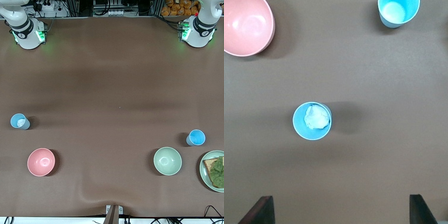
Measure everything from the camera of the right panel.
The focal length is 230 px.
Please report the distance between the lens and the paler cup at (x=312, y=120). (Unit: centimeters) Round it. roughly 53cm
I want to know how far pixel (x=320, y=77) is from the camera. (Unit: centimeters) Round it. roughly 53cm
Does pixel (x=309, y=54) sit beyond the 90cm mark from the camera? nope
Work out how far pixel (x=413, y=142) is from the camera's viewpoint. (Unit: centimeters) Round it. roughly 52cm
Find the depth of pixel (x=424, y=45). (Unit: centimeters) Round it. roughly 49cm
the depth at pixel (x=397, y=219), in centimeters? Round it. roughly 55cm
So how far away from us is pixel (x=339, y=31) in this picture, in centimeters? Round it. roughly 51cm
